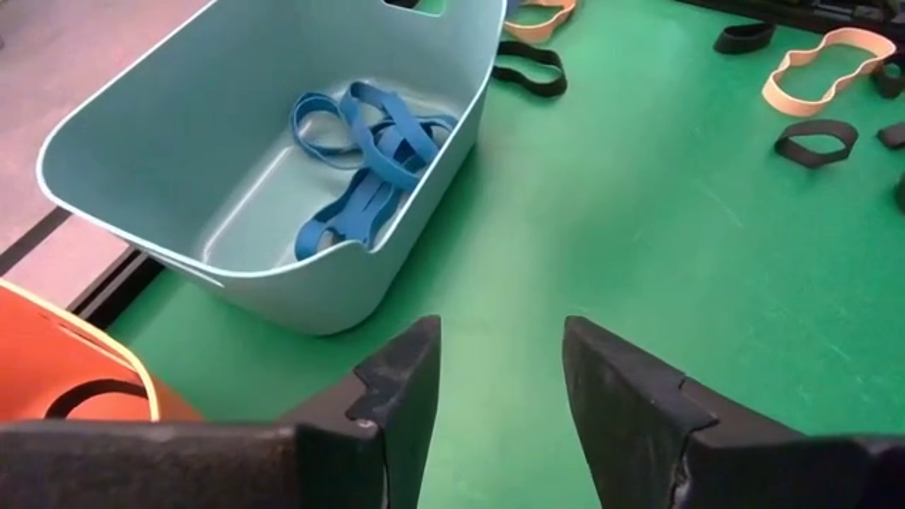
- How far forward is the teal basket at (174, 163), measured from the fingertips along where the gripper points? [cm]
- 21.4 centimeters.
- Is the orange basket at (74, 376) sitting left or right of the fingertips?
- Left.
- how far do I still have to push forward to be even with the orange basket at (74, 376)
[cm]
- 13.6 centimeters.
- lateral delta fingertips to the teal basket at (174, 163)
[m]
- Left by 0.202 meters.
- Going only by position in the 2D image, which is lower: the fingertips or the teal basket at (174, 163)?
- The fingertips.
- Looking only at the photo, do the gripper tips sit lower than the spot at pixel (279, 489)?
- No.
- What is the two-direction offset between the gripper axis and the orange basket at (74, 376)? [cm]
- Left by 24.2 centimeters and down by 10.5 centimeters.
